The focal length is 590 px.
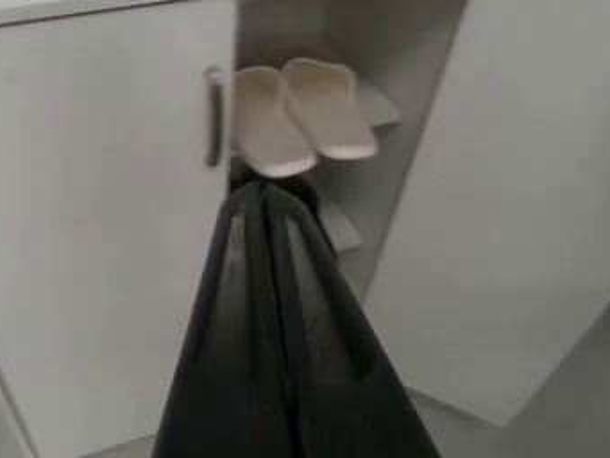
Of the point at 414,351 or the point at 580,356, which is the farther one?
the point at 580,356

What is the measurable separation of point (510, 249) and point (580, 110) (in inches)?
7.03

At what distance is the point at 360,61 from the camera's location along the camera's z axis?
734 mm

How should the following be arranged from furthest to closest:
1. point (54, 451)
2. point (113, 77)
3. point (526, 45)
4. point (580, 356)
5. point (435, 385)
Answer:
point (580, 356)
point (435, 385)
point (54, 451)
point (526, 45)
point (113, 77)

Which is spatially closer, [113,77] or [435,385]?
[113,77]

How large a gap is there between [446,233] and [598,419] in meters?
0.640

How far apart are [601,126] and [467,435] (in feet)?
2.141

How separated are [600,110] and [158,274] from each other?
16.74 inches

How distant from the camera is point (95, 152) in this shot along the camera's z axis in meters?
0.424

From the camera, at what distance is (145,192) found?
475 millimetres

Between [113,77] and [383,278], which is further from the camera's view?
[383,278]

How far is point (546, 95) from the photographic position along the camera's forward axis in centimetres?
56.7

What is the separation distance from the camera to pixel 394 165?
72.0 cm

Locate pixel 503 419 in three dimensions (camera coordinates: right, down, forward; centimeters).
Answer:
(27.5, 26.9, 88.0)

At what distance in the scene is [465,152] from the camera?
62.8 cm

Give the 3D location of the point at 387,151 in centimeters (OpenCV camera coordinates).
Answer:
(9.4, -9.2, 72.1)

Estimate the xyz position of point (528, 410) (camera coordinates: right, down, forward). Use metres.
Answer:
(0.386, 0.320, 1.104)

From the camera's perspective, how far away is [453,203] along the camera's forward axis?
672mm

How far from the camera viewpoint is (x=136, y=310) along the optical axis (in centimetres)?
58.0

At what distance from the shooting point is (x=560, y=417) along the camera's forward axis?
3.643 feet

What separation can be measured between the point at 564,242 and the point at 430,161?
0.163 metres

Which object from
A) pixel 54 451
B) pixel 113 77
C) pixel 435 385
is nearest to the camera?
pixel 113 77

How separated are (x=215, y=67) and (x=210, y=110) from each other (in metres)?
0.032
